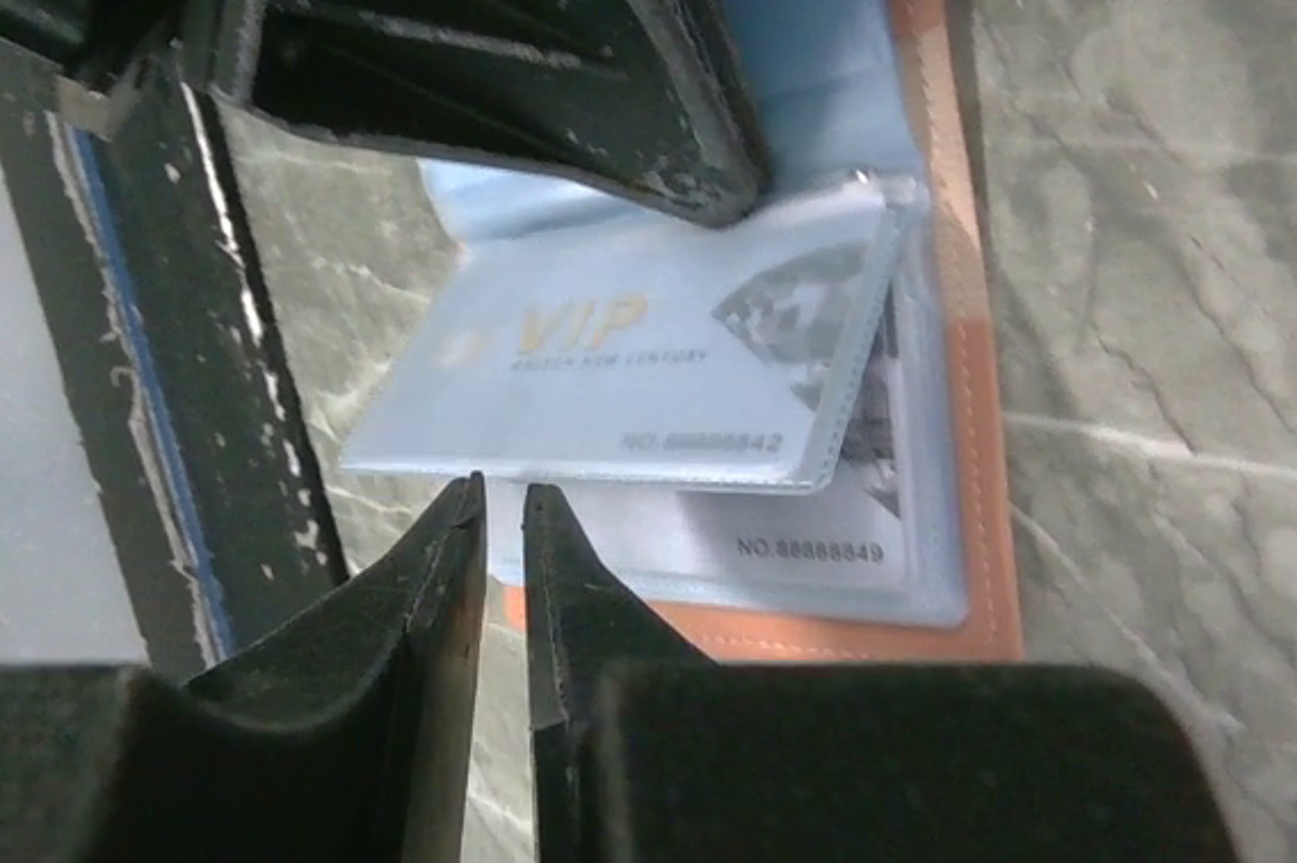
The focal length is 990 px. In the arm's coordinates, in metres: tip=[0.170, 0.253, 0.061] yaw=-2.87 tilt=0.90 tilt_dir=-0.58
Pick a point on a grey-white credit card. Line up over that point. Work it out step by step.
Grey-white credit card: pixel (638, 350)
Going straight down, the gripper lands at: (685, 428)
Error right in the image ≈ 0.008 m, ignoring height (the point only appears left of the landing spot because of the viewpoint)
Error up in the image ≈ 0.021 m
Image right, in the arm's axes = (cos(yaw), sin(yaw)) = (cos(-2.87), sin(-2.87)) = (-0.963, -0.268)
Image up, in the arm's axes = (-sin(yaw), cos(yaw)) = (0.268, -0.963)
Move = error right × image right + error up × image up = 0.008 × (-0.963, -0.268) + 0.021 × (0.268, -0.963) = (-0.002, -0.022) m
New position = tip + move = (0.170, 0.253) + (-0.002, -0.022) = (0.168, 0.231) m
Distance to move = √((-0.002)² + (-0.022)²) = 0.022 m
Already lined up (within 0.02 m)? 0.022 ≥ 0.02, so no
